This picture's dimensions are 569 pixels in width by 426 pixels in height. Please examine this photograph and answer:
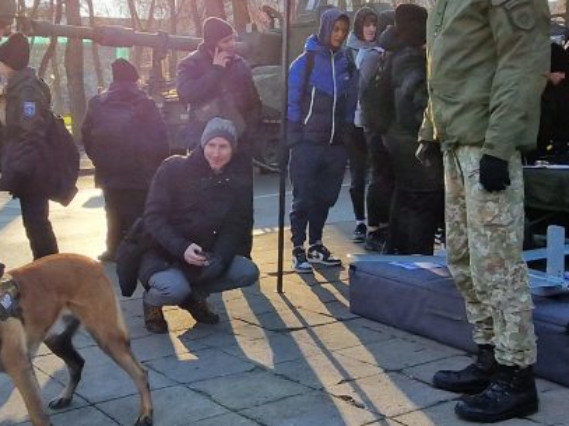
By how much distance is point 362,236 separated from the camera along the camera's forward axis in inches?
310

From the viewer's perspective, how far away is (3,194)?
12539 millimetres

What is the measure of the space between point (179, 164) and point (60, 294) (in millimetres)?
1617

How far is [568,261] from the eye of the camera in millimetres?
6409

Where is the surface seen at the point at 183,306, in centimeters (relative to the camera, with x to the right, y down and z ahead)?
(-60, 55, 515)

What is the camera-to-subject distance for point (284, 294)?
237 inches

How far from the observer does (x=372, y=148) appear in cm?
669

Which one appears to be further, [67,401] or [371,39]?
[371,39]

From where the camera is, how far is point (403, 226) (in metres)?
6.26

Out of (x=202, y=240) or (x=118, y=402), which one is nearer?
(x=118, y=402)

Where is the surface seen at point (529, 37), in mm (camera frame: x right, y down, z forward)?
(929, -674, 3400)

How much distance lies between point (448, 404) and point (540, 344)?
565 millimetres

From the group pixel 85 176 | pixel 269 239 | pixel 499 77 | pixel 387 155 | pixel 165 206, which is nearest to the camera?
pixel 499 77

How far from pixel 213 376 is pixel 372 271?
4.38ft

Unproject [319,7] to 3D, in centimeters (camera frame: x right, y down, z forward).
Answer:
(62, -370, 1566)

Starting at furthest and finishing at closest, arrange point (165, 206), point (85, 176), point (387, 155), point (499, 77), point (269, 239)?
point (85, 176)
point (269, 239)
point (387, 155)
point (165, 206)
point (499, 77)

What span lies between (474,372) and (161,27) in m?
46.9

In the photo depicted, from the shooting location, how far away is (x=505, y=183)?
3.40 m

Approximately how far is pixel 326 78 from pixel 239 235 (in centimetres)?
194

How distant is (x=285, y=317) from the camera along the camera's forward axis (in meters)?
5.41

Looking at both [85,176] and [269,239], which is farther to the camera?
[85,176]

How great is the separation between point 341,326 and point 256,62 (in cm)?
1021

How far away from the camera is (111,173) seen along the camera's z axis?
260 inches
